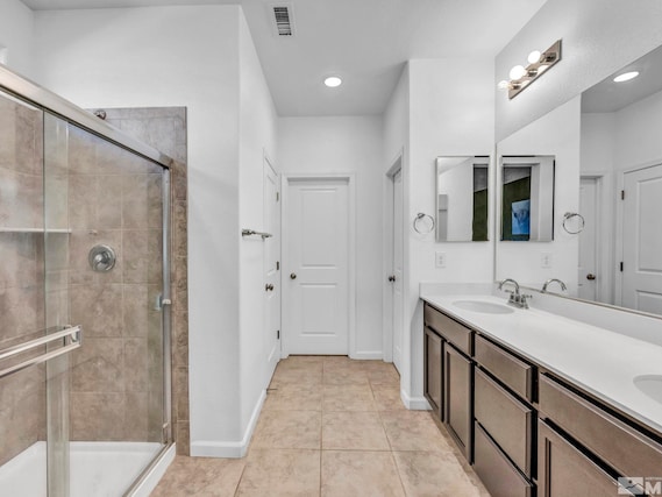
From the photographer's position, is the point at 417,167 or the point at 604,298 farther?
the point at 417,167

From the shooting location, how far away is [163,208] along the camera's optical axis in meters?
1.86

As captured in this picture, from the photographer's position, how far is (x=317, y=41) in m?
2.26

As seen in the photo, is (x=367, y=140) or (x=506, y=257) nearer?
(x=506, y=257)

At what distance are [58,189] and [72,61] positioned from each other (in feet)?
3.94

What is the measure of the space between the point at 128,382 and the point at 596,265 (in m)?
2.52

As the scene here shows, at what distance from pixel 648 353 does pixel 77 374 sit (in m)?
2.35

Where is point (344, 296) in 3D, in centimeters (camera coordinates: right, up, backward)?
(15, -54, -365)

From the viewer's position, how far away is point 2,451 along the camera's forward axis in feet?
4.65

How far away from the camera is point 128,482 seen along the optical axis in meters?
1.56

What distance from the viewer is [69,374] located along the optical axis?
1321mm

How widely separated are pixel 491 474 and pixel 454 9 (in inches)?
101

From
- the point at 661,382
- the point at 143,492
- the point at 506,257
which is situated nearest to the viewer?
the point at 661,382

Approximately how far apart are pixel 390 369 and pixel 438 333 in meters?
1.30

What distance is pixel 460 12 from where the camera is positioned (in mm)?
2021

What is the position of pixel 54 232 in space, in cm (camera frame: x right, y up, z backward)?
(-110, 6, -123)

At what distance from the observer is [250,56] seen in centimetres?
217

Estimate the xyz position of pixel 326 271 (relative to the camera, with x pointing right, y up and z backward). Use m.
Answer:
(-0.06, -0.26, -3.64)

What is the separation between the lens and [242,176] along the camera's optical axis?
1964mm

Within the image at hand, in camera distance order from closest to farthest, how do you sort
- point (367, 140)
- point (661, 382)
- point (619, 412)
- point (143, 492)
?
point (619, 412) → point (661, 382) → point (143, 492) → point (367, 140)

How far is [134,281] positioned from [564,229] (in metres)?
2.44

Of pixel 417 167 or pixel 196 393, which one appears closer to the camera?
pixel 196 393

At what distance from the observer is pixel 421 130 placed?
2493 millimetres
